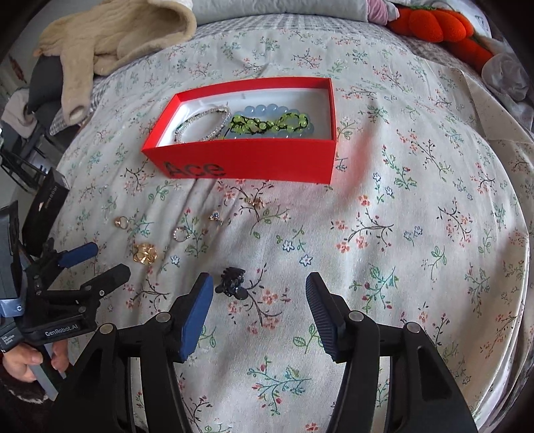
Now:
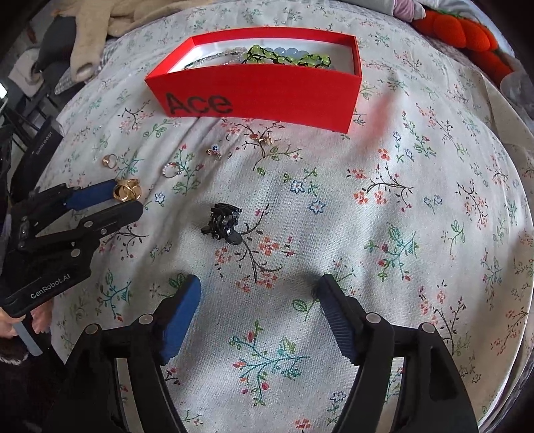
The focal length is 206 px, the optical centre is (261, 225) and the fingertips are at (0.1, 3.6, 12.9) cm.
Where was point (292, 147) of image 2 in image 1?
[281, 208]
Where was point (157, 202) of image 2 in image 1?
[173, 264]
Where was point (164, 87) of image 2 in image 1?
[160, 156]
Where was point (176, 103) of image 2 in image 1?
[174, 168]
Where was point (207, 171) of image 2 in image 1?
[212, 236]
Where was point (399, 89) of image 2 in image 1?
[379, 119]
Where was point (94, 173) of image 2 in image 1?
[108, 233]
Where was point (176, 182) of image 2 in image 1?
[186, 245]
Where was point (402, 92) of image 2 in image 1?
[382, 122]
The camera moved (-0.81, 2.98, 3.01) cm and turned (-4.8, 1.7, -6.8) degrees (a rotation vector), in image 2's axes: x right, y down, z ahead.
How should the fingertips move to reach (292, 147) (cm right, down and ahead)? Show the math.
Same point in image 1: (281, 208)
Lens distortion: too large to triangulate
Depth by eye ≈ 14.2 cm
Right of the camera ≈ 2.3 cm
Down from the camera ≈ -5.7 cm
From the fingertips = (right, down, depth) − fingertips = (2.3, -5.7, 14.2) − (0.1, 3.6, 12.9) = (2.2, -9.3, 1.3) cm
Between the fingers? no
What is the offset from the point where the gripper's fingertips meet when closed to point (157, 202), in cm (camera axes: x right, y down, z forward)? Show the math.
Same point in image 1: (173, 264)
Lens distortion: too large to triangulate
Depth by eye ≈ 14.8 cm
Right of the camera ≈ -8.2 cm
Down from the camera ≈ -1.8 cm
From the fingertips = (right, down, depth) − fingertips = (-8.2, -1.8, 14.8) − (0.1, 3.6, 12.9) = (-8.3, -5.4, 1.9) cm
Between the fingers? no
